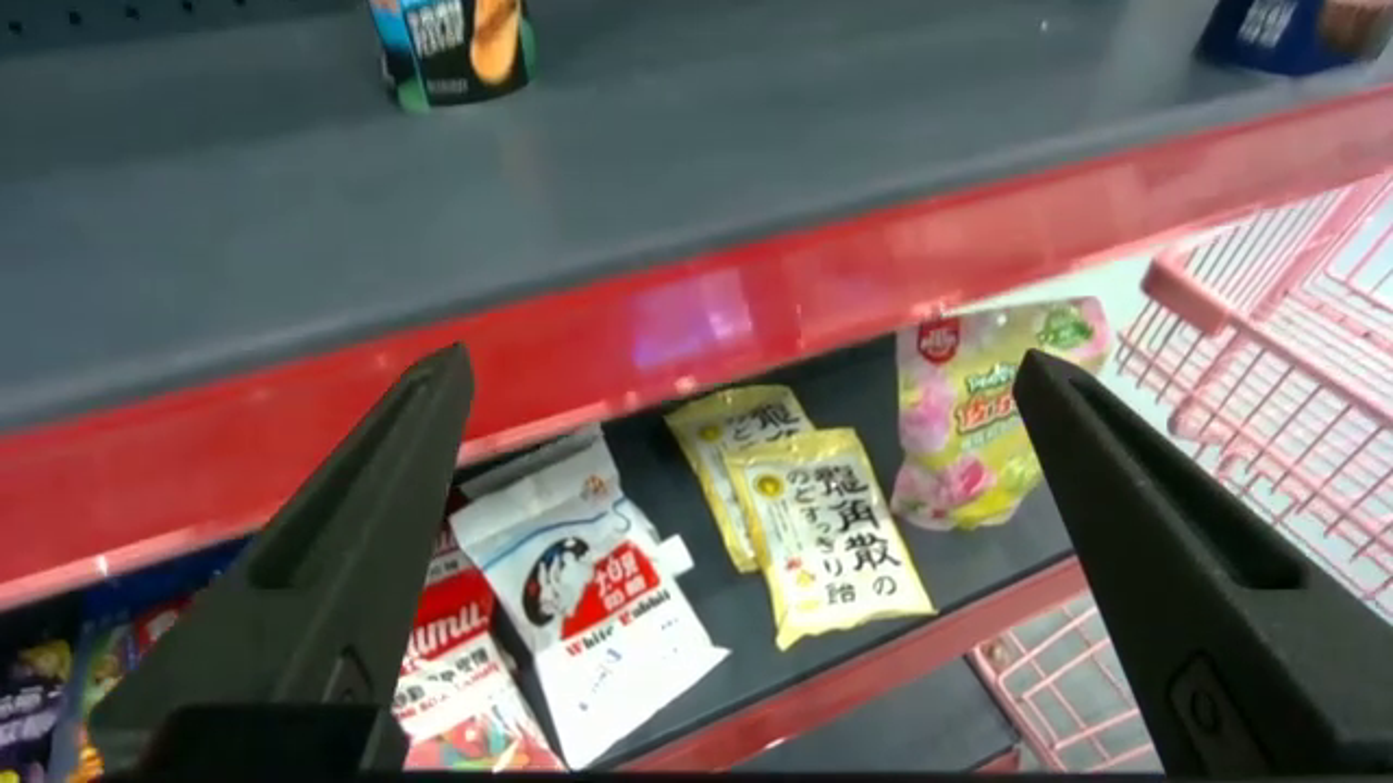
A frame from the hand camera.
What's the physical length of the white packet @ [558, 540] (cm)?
20.8
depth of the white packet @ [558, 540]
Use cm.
56.7
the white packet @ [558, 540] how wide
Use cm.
11.8
